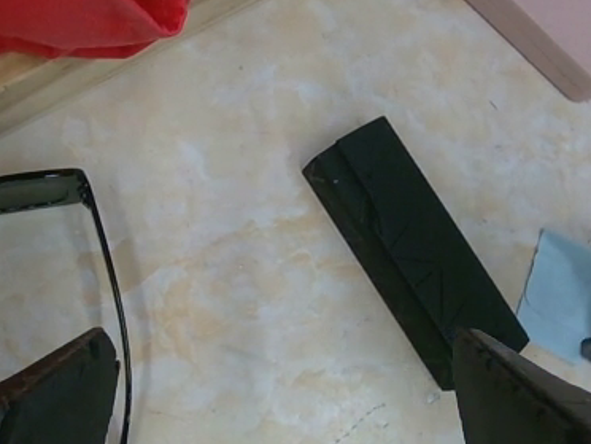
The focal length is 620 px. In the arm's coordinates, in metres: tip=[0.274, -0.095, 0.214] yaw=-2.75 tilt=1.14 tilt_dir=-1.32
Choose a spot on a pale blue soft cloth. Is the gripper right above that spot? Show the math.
Pale blue soft cloth: pixel (582, 293)
Spot straight below the gripper: (186, 390)
Error right in the image ≈ 0.268 m
Error up in the image ≈ 0.068 m
Image right, in the arm's axes = (cos(yaw), sin(yaw)) = (cos(-2.75), sin(-2.75)) = (-0.924, -0.382)
Image up, in the arm's axes = (-sin(yaw), cos(yaw)) = (0.382, -0.924)
Move = error right × image right + error up × image up = 0.268 × (-0.924, -0.382) + 0.068 × (0.382, -0.924) = (-0.222, -0.165) m
Goal = tip + move = (0.274, -0.095) + (-0.222, -0.165) = (0.052, -0.260) m
Length of the move = √((-0.222)² + (-0.165)²) = 0.277 m
Lined up (within 0.02 m)? 0.277 ≥ 0.02, so no
